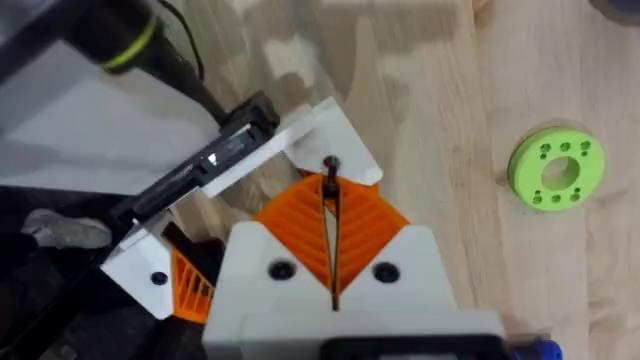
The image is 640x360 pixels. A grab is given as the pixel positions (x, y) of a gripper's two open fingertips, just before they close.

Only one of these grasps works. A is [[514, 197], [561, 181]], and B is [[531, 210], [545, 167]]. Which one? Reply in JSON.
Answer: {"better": "B", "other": "finger_hits_object"}

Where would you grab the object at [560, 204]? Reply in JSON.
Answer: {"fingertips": [[515, 206], [551, 166]]}

